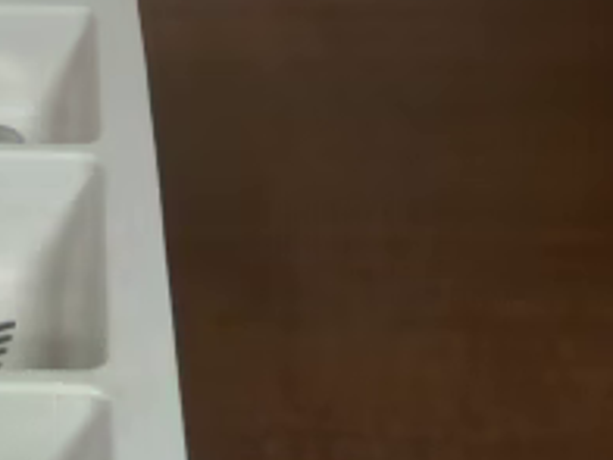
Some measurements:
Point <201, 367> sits thirty-three centimetres from the camera.
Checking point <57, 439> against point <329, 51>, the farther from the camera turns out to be point <329, 51>.
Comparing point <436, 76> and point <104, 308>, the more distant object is point <436, 76>.
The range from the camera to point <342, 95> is forty-seven centimetres.
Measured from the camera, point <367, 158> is forty-four centimetres away.
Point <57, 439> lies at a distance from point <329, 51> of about thirty centimetres.
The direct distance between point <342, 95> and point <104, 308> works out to twenty-three centimetres.
